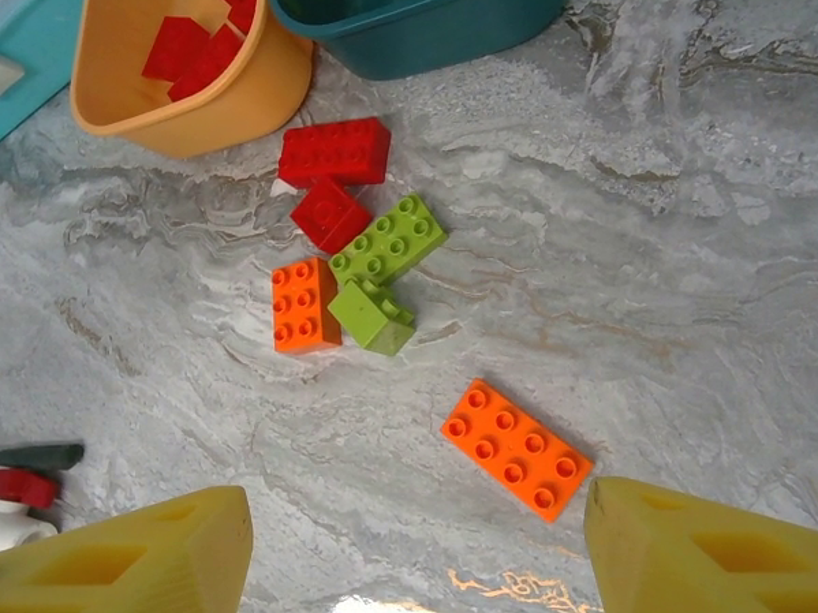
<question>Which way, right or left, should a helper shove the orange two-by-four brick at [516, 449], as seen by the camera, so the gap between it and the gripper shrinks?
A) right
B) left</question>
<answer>B</answer>
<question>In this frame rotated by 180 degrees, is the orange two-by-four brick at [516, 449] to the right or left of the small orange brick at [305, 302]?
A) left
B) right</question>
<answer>A</answer>
